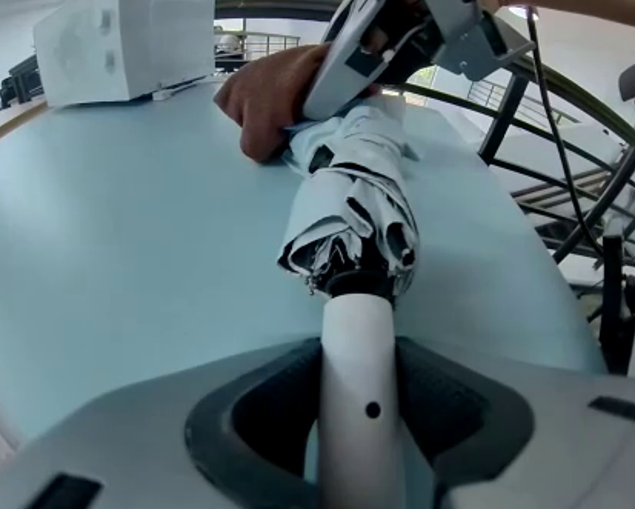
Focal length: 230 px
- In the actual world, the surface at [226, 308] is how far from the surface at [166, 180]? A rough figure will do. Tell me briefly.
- About 160mm apart.
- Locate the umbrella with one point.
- [354, 219]
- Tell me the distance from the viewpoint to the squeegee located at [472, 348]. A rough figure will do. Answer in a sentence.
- I don't see any squeegee in this image.
